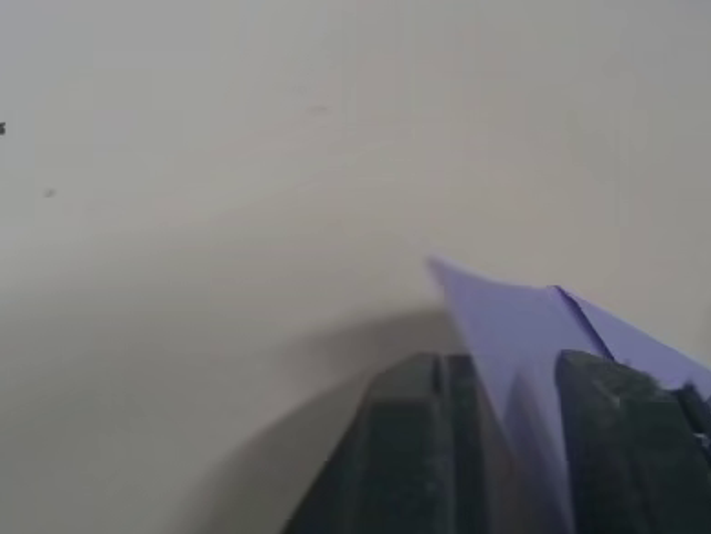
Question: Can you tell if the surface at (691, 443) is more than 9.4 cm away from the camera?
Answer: no

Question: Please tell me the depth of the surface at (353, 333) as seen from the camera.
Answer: 11.3 cm

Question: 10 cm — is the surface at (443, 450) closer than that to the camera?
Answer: yes

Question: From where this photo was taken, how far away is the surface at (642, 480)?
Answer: 6.2 cm

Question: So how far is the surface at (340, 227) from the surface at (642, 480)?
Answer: 7.5 cm

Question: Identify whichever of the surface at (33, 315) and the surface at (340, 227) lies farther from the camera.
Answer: the surface at (340, 227)

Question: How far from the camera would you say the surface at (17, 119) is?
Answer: 11.5 cm

